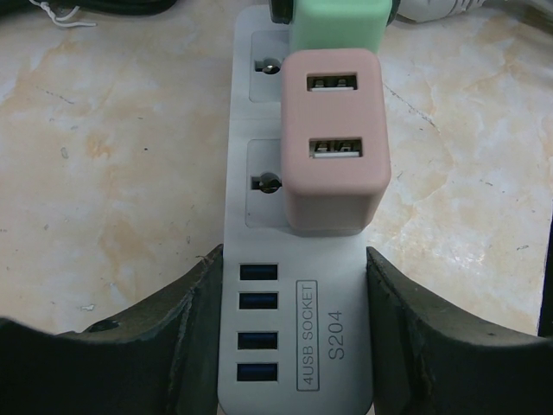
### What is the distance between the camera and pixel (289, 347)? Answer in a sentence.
The depth of pixel (289, 347) is 11.6 cm.

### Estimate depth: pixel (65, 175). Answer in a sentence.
The photo places pixel (65, 175) at a depth of 17.0 cm.

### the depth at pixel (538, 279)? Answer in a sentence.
From the lens, pixel (538, 279) is about 15.4 cm away.

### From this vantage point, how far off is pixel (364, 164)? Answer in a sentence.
Along the camera's viewing axis, pixel (364, 164) is 8.4 cm out.

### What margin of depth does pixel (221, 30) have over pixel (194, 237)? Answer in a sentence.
In this image, pixel (221, 30) is behind pixel (194, 237) by roughly 3.5 cm.

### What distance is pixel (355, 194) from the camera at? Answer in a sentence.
The camera sees pixel (355, 194) at a depth of 8.4 cm.

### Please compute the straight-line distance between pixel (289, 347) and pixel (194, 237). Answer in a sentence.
Pixel (194, 237) lies at a distance from pixel (289, 347) of about 6.7 cm.

